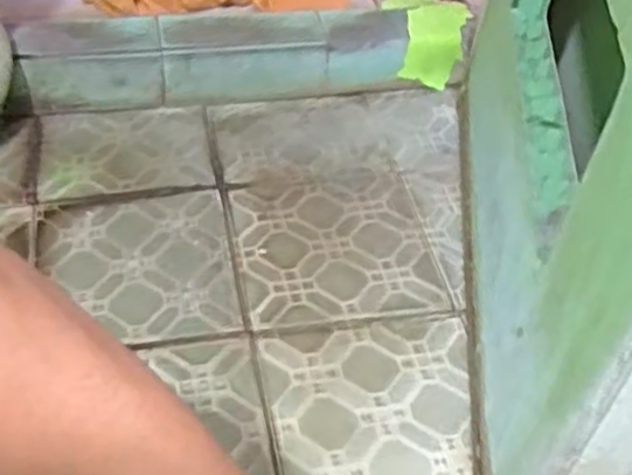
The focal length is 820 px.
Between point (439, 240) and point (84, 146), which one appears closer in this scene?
point (439, 240)

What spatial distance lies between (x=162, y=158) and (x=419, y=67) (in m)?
0.351

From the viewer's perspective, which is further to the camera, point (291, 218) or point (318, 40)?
point (318, 40)

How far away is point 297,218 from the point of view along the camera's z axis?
89.6 centimetres

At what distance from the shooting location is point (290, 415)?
720mm

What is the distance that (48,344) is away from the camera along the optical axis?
0.979 feet

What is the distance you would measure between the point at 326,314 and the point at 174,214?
21.0 cm

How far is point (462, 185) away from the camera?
924 millimetres

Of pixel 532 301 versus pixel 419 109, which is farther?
pixel 419 109

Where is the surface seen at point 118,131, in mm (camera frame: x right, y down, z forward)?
(-247, -132, 1014)

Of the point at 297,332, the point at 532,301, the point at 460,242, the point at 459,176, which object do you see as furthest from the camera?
the point at 459,176

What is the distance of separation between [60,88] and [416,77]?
455mm

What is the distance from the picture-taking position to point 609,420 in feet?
1.387

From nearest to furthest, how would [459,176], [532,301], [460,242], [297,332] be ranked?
[532,301]
[297,332]
[460,242]
[459,176]

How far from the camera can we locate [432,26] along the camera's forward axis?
107.7cm

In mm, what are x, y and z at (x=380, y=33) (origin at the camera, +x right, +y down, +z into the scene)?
(81, -258, 1043)

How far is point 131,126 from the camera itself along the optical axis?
1016 millimetres

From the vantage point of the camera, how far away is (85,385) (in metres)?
0.301

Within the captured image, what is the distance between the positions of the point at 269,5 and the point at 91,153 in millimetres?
362

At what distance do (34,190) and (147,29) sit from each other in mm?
250

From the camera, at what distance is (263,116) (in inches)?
40.54

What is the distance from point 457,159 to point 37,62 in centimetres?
53.2

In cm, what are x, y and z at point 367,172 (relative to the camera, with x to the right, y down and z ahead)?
(5.9, -7.5, 95.2)
